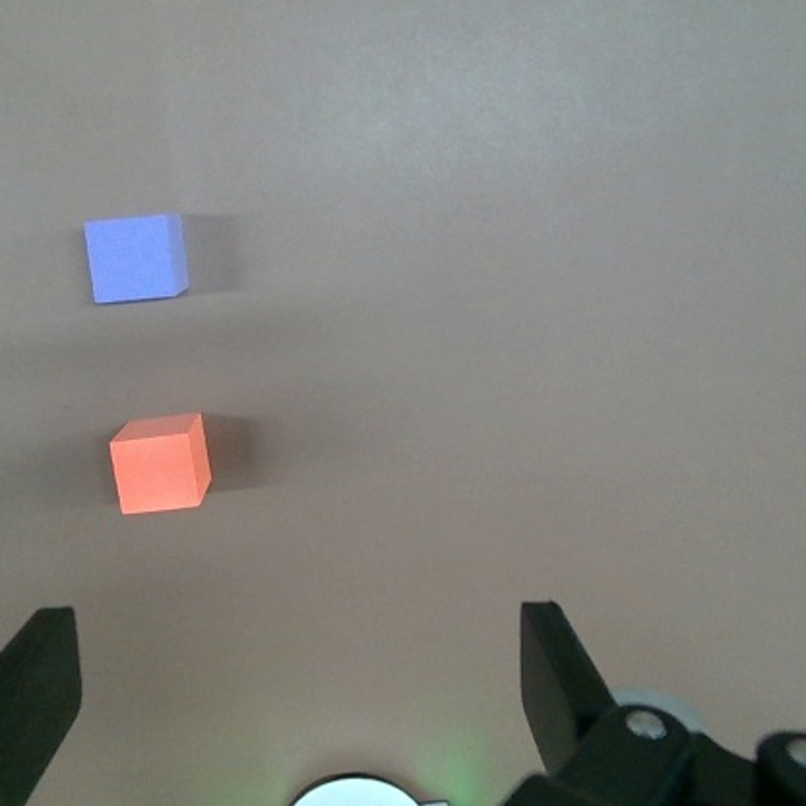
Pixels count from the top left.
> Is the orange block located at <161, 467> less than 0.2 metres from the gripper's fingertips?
Nope.
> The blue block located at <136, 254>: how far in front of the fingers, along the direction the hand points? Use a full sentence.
To be level with the blue block located at <136, 254>, the gripper must still advance 397 millimetres.
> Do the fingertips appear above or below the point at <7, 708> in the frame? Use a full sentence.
In the frame, the fingertips are above the point at <7, 708>.
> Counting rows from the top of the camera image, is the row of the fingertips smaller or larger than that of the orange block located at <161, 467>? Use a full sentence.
The row number is larger for the fingertips.
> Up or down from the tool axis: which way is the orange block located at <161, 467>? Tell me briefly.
Shift down.
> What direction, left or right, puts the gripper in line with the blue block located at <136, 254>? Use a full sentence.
With respect to the fingers, the blue block located at <136, 254> is located on the left.
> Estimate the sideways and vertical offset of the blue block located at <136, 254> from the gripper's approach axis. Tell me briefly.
Move the gripper 141 millimetres left and 80 millimetres up.
